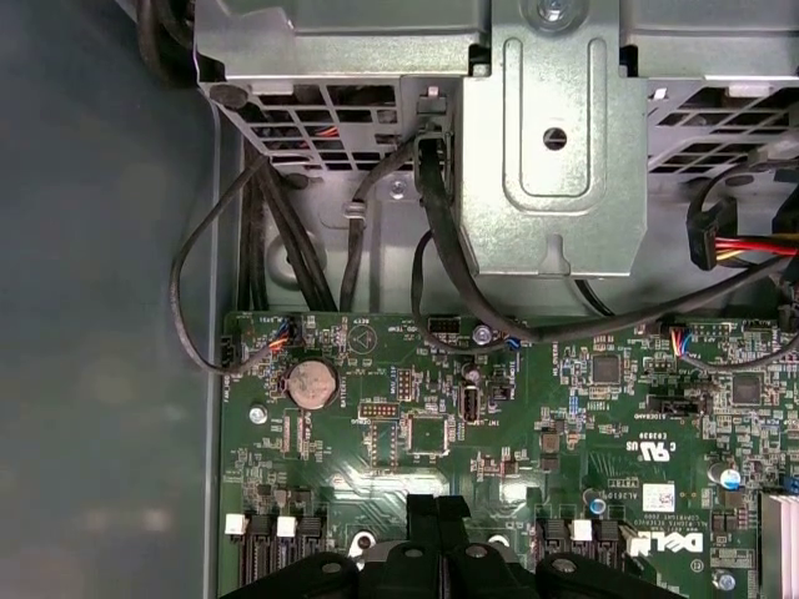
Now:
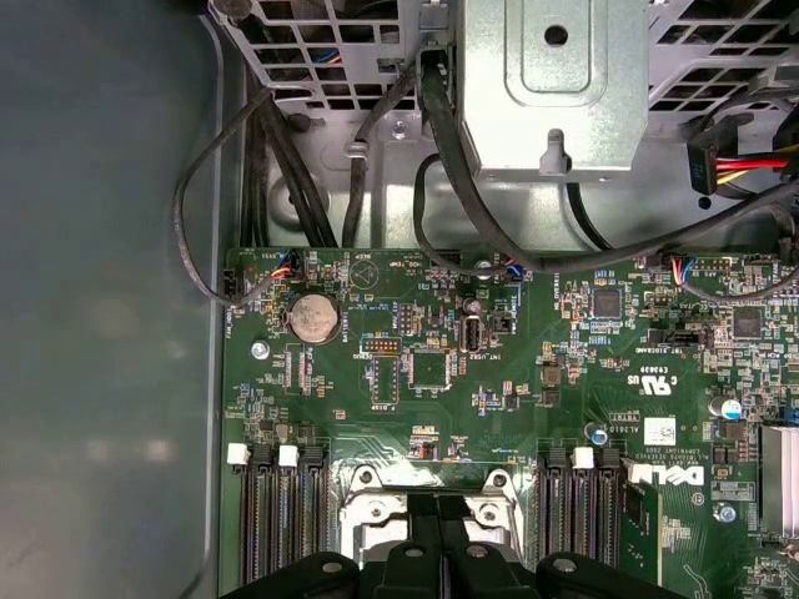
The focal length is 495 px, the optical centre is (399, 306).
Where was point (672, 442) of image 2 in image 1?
[671, 508]
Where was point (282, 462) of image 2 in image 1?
[280, 533]
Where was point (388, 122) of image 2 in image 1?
[387, 182]
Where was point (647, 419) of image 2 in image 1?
[645, 485]
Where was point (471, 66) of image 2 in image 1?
[468, 170]
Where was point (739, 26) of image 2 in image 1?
[738, 114]
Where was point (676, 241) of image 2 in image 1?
[675, 310]
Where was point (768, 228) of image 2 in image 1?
[768, 289]
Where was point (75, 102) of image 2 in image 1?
[70, 211]
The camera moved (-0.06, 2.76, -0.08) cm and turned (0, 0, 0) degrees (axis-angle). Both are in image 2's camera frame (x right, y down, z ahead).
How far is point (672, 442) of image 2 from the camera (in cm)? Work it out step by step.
Same point in image 1: (671, 508)
Lens distortion: small
Corrected for the turn = (671, 508) rotated by (0, 0, 0) degrees = (671, 508)
Shift in y = 508 - 442 = 66 px
Pixels from centre = 508 - 306 = 202 px
Depth = (focal length * move down - pixels from centre * move ahead) / shift = (495 * 2.76 - 202 * (-0.08)) / 66 = (1366.2 - (-16.16)) / 66 = 1382.36 / 66 = 20.9 cm
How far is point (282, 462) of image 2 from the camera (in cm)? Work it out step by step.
Same point in image 1: (280, 533)
Lens distortion: small
Corrected for the turn = (280, 533) rotated by (0, 0, 0) degrees = (280, 533)
Shift in y = 533 - 462 = 71 px
Pixels from centre = 533 - 306 = 227 px
Depth = (focal length * move down - pixels from centre * move ahead) / shift = (495 * 2.76 - 227 * (-0.08)) / 71 = (1366.2 - (-18.16)) / 71 = 1384.36 / 71 = 19.5 cm
